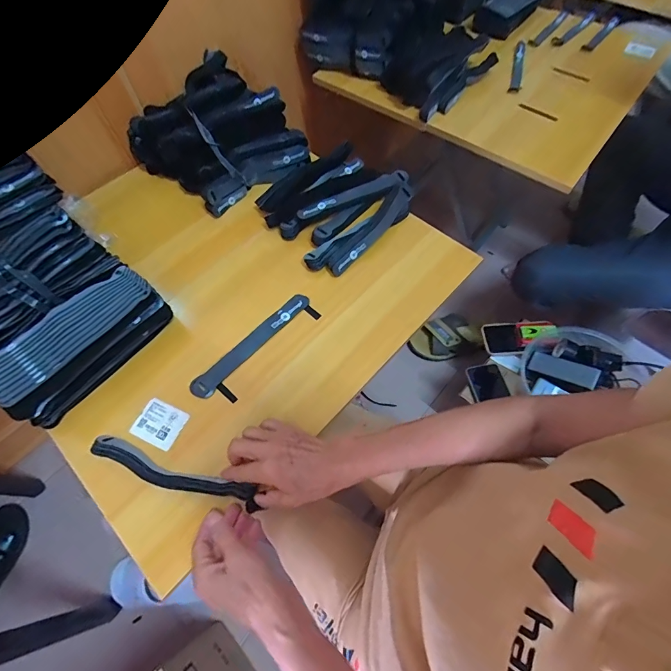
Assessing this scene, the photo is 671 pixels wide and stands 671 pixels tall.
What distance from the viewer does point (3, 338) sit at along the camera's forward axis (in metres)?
0.467

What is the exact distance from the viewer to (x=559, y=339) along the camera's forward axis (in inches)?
31.26

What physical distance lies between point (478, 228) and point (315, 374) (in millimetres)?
915

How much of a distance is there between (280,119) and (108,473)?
0.605 metres

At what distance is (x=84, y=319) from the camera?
45.0 cm

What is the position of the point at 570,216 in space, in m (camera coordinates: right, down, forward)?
(0.760, -0.385, 1.169)

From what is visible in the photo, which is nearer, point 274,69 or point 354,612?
point 354,612

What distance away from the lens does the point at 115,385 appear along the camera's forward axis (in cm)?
63.7

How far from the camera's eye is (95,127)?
2.004 ft

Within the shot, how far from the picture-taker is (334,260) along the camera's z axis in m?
0.542

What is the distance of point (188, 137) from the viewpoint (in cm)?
57.9

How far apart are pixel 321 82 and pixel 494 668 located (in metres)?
0.966

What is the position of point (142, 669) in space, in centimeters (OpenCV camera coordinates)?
(-47.1, 81.5, 88.3)

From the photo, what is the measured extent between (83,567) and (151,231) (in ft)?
2.662

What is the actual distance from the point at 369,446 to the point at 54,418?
386 millimetres

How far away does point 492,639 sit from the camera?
0.212 m

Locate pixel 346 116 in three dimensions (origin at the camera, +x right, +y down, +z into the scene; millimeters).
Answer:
(33, -639, 1055)

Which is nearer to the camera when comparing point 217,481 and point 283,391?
point 217,481

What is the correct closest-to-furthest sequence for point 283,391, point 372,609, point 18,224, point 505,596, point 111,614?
point 505,596, point 372,609, point 18,224, point 283,391, point 111,614

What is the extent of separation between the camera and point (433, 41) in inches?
30.43

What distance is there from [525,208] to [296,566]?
3.867ft

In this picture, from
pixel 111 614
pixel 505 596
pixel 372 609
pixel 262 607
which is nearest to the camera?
pixel 505 596

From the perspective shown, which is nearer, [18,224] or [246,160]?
[18,224]
